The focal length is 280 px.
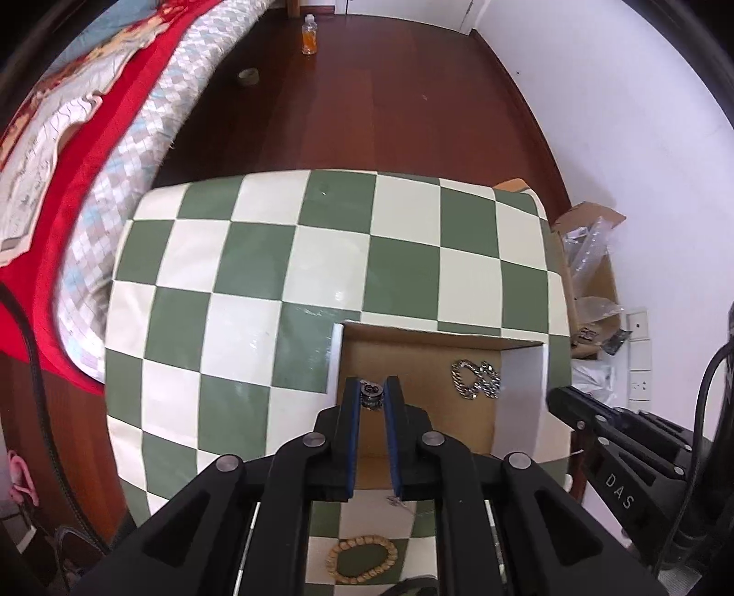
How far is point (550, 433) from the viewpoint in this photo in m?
0.271

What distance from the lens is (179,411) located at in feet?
0.737

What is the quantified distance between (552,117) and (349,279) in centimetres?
125.2

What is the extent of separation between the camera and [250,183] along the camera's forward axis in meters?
0.276

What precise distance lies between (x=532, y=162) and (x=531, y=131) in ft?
0.663

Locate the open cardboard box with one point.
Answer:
[420,337]

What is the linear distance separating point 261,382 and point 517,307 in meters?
0.283

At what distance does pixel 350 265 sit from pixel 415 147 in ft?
2.624

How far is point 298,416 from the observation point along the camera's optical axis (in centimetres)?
24.2

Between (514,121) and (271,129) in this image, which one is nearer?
(271,129)

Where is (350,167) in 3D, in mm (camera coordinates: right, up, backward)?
(-59, 453, -804)

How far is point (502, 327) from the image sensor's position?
0.932ft

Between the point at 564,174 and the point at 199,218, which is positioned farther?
the point at 564,174

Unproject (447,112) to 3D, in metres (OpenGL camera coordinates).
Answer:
(0.322, 0.818, -0.915)

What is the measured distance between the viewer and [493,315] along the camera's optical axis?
285 millimetres

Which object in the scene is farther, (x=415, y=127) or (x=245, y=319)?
(x=415, y=127)

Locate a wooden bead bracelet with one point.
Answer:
[363,560]

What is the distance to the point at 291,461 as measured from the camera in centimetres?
6.3

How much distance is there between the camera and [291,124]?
0.812m
